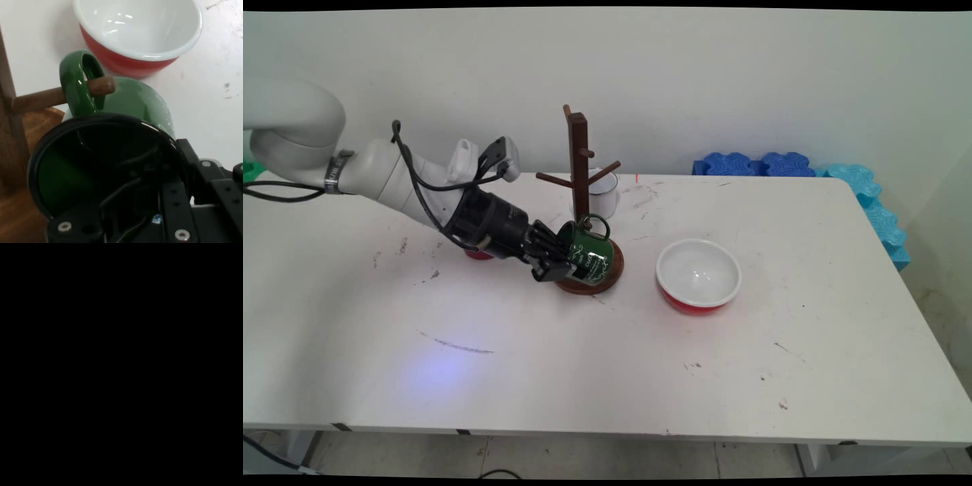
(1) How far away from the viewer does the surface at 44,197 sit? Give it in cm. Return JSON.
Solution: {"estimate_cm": 17.4}
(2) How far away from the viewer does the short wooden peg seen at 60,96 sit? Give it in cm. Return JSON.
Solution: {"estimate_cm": 17.2}
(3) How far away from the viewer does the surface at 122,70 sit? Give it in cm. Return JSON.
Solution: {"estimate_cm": 34.7}
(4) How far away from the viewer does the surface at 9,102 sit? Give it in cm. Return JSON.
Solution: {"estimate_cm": 17.4}
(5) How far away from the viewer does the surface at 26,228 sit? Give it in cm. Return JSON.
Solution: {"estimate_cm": 27.0}
